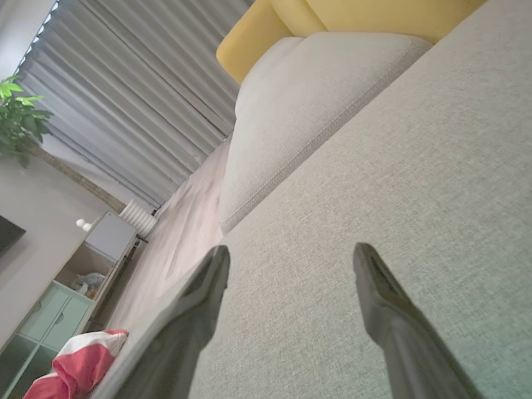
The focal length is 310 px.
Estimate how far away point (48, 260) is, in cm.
254.0
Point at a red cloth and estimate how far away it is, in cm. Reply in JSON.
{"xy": [58, 391], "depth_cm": 43.5}
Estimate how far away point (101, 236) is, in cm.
267.0
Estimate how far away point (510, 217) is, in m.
0.160
